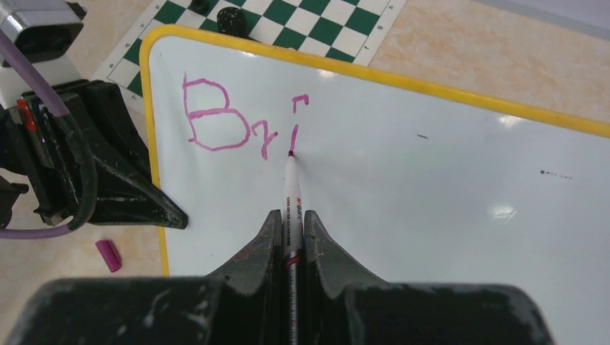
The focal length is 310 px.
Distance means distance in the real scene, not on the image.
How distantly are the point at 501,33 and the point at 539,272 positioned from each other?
1.138 ft

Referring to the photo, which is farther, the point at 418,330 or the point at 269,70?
the point at 269,70

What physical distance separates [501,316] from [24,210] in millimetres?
524

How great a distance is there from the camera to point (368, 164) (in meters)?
0.18

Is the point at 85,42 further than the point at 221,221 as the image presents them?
Yes

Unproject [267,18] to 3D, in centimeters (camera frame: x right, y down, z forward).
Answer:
(-5.4, -22.3, 44.1)

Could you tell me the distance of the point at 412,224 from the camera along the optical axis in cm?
19.5

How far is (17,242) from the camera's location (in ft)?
1.26

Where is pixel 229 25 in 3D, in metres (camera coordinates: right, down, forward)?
(-0.099, -0.195, 0.405)

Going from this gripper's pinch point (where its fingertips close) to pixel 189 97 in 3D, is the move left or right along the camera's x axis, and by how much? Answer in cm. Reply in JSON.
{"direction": "left", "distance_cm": 6.8}

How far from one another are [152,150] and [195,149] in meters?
0.04

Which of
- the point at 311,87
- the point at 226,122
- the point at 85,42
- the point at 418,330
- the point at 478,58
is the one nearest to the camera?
the point at 418,330

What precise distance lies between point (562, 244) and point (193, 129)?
0.23 meters

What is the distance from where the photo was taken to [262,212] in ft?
0.73

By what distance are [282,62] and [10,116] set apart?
7.03 inches

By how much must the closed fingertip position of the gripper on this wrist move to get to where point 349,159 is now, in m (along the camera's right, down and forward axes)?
(0.030, -0.029, 0.037)

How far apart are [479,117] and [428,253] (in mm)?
92

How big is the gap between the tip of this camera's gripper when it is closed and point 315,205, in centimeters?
6.0

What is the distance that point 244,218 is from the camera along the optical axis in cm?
23.1

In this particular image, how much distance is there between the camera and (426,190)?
0.597 ft

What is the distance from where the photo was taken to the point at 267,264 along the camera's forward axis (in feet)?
0.27

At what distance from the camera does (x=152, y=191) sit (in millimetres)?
234

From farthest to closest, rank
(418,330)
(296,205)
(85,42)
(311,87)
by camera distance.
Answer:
(85,42) > (311,87) > (296,205) > (418,330)

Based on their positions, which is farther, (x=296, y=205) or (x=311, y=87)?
(x=311, y=87)

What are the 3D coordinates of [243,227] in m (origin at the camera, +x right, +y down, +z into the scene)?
(-0.047, 0.040, 0.235)

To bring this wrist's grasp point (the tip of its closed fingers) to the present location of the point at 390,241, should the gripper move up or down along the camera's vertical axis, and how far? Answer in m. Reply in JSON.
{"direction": "down", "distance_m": 0.023}

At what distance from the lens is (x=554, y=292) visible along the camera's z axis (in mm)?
191
